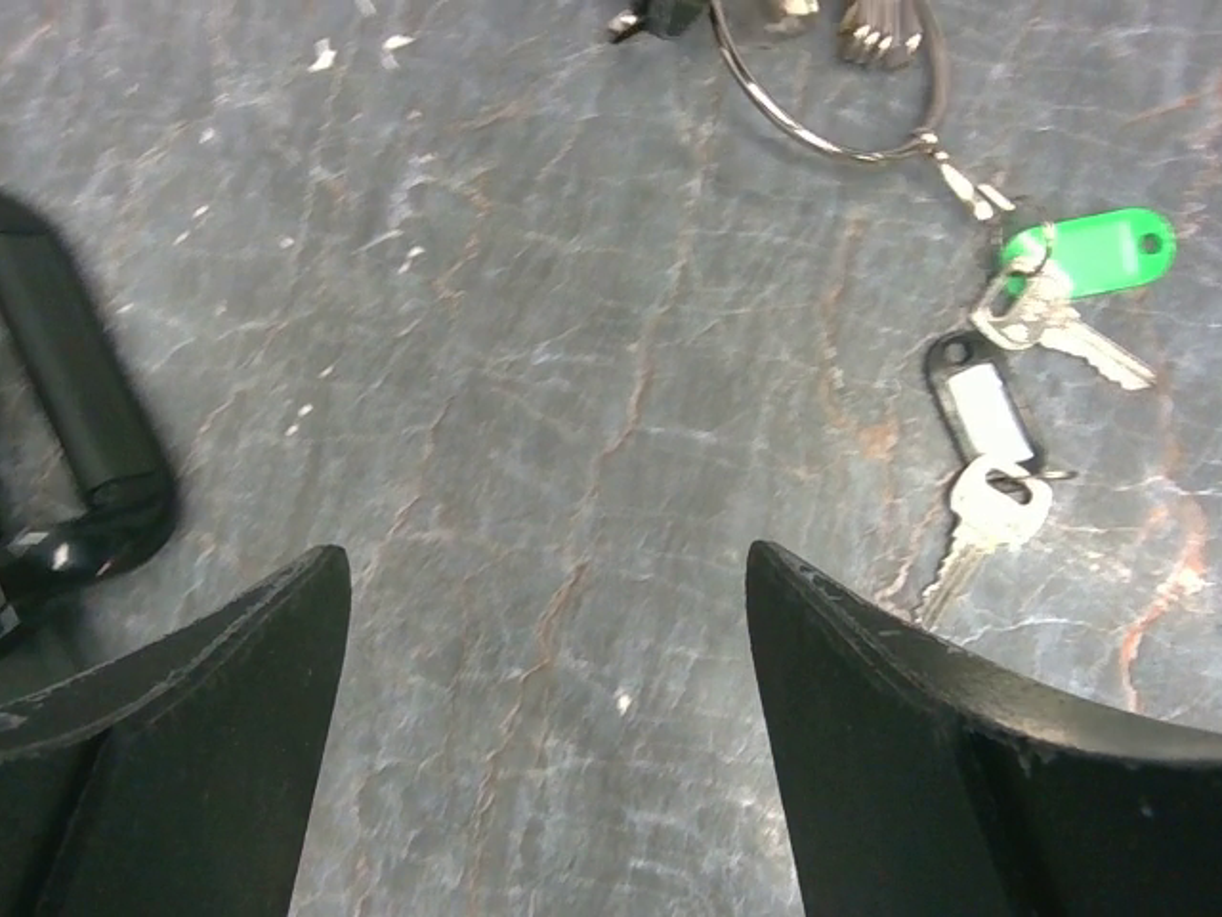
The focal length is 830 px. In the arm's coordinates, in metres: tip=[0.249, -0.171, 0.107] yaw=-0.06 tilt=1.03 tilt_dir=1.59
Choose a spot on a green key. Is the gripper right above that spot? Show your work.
Green key: at (1112, 247)
Where the gripper would land: (591, 569)
Error right in the picture ≈ 0.152 m
Error up in the picture ≈ 0.090 m
Picture right, in the arm's axes = (cos(yaw), sin(yaw)) = (cos(-0.06), sin(-0.06)) = (0.998, -0.060)
Picture up, in the arm's axes = (-sin(yaw), cos(yaw)) = (0.060, 0.998)
Move = error right × picture right + error up × picture up = 0.152 × (0.998, -0.060) + 0.090 × (0.060, 0.998) = (0.157, 0.081) m
Target = tip + move = (0.249, -0.171) + (0.157, 0.081) = (0.406, -0.090) m
Length of the move = √(0.157² + 0.081²) = 0.177 m
Lined up (within 0.02 m)? 0.177 ≥ 0.02, so no
